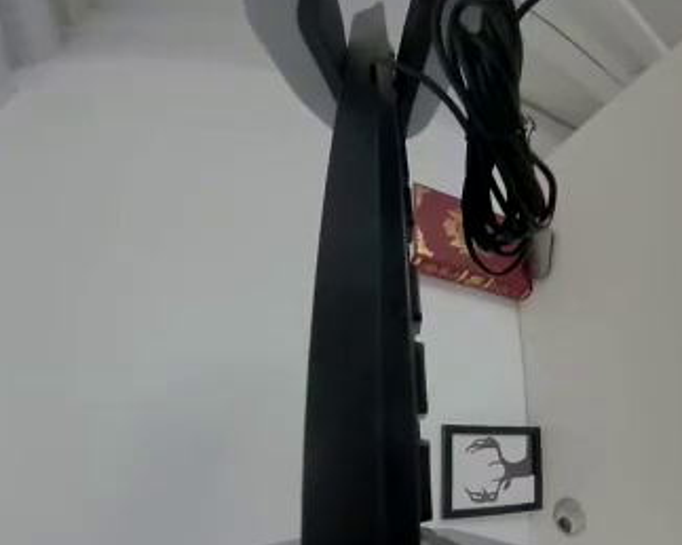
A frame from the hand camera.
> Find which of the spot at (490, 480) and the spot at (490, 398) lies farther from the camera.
spot at (490, 398)
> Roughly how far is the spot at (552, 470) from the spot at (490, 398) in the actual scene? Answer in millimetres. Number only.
190
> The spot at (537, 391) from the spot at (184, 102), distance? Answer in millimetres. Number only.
917
